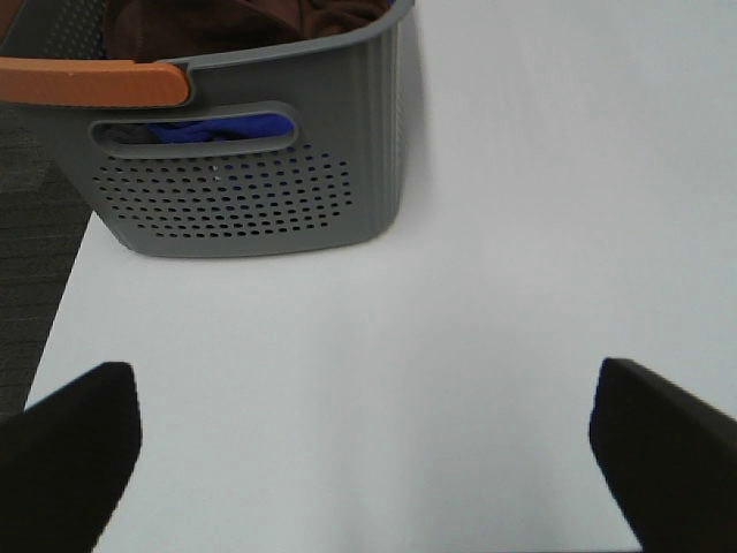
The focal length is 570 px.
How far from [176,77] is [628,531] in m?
0.348

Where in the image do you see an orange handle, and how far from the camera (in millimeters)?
(93, 81), 298 millimeters

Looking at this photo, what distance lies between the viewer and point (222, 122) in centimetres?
35.1

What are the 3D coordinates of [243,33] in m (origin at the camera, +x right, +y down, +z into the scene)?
(-0.096, -0.171, 0.449)

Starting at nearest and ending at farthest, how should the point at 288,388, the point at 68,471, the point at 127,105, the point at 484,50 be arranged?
1. the point at 68,471
2. the point at 127,105
3. the point at 288,388
4. the point at 484,50

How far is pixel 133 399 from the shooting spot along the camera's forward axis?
118 mm

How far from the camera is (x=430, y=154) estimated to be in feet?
1.678

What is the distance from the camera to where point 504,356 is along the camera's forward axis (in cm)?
39.0

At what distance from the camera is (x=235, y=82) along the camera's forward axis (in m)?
0.305

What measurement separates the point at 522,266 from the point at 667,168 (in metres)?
0.161

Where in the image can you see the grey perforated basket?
[249,190]

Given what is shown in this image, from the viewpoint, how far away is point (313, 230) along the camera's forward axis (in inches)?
16.87

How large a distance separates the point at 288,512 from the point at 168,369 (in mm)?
135

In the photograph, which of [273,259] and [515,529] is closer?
[515,529]

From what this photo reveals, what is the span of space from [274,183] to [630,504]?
30.8 centimetres

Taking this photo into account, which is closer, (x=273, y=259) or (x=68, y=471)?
(x=68, y=471)

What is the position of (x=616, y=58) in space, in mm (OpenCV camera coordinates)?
(249, -192, 570)

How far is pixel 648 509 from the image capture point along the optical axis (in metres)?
0.102

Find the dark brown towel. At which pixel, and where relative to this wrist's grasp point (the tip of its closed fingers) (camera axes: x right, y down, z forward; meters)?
[249, 20], offset (-0.090, -0.209, 0.318)

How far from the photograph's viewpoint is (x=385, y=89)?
0.339 metres
